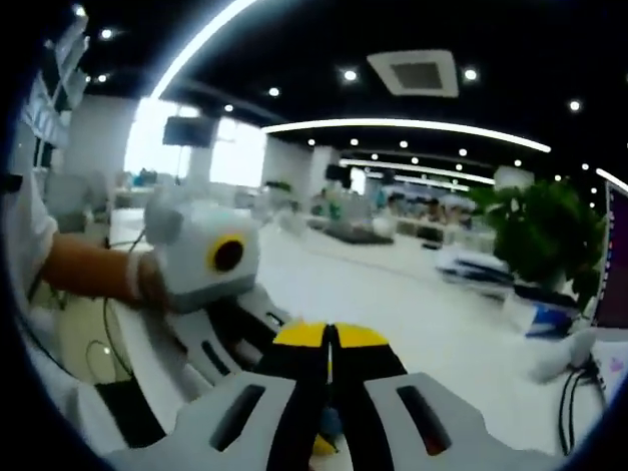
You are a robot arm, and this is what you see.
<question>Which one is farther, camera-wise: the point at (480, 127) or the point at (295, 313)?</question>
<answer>point at (480, 127)</answer>
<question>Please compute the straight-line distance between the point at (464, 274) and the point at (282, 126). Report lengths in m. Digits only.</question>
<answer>5.32</answer>
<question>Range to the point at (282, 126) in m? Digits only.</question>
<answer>4.79</answer>
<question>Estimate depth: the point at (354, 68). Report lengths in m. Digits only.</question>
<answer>2.37</answer>
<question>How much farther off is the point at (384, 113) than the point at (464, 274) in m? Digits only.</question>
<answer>3.13</answer>
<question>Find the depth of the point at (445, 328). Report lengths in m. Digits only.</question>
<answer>0.23</answer>
